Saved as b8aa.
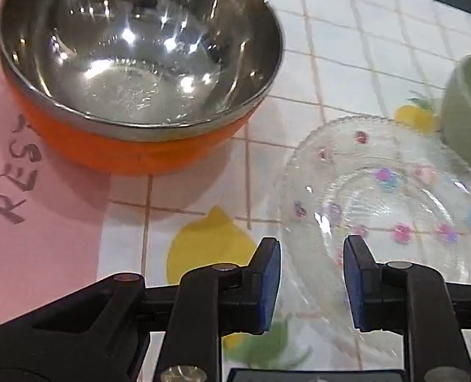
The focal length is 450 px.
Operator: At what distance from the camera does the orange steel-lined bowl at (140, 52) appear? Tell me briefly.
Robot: Close to 8.7 inches.
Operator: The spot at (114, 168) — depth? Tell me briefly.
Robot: About 7.5 inches.
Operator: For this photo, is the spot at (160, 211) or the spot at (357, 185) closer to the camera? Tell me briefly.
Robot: The spot at (160, 211) is closer.
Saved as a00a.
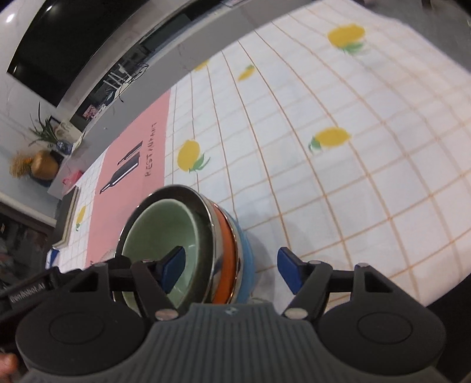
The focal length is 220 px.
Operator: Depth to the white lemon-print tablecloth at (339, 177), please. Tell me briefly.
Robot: Close to 8.3 inches.
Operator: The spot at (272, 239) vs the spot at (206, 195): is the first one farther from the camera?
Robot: No
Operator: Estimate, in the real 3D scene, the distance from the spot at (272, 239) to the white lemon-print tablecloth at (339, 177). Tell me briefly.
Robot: They're about 3.8 inches apart.
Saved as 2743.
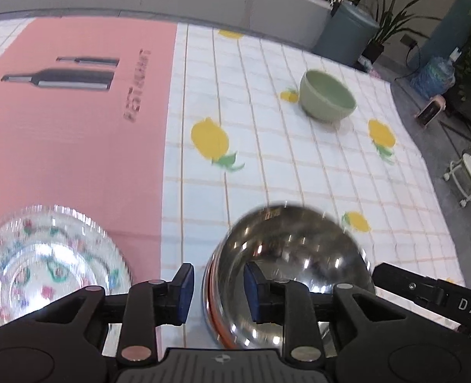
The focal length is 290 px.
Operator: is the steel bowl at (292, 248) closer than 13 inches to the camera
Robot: Yes
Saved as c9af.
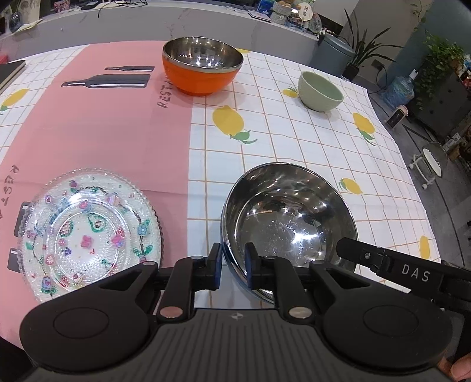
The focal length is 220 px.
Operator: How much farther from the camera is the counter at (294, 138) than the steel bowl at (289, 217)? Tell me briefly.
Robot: By about 5.4 inches.
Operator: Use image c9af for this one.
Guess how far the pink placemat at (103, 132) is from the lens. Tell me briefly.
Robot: I'd estimate 10.1 inches.
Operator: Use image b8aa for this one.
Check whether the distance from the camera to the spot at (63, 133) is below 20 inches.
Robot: Yes
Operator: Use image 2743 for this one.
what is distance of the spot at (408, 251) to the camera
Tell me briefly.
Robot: Maybe 15.3 inches.
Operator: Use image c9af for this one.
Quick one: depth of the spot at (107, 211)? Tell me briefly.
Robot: Looks like 7.5 inches.
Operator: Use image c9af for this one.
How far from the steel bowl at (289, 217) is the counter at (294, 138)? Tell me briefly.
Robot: ~7.4 inches
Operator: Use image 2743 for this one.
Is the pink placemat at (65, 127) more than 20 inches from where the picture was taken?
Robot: No
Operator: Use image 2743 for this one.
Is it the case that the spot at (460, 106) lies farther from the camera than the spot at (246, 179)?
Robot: Yes
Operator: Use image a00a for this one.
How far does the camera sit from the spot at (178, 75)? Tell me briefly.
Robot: I'd estimate 55.1 inches.
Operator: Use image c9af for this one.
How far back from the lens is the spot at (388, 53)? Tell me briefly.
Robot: That's 58.6 inches.
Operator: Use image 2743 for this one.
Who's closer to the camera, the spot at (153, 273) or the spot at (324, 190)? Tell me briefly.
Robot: The spot at (153, 273) sits closer.
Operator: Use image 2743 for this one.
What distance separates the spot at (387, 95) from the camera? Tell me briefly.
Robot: The depth is 25.6 inches.
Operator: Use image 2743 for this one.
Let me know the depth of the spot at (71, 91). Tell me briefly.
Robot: About 13.1 inches.
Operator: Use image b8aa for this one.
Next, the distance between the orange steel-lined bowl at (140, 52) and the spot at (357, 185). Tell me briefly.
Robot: Around 5.7 inches.
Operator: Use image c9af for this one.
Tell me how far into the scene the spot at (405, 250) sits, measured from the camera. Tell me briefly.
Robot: Around 11.9 inches.
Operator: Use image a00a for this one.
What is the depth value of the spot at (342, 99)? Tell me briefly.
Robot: That's 9.6 inches.
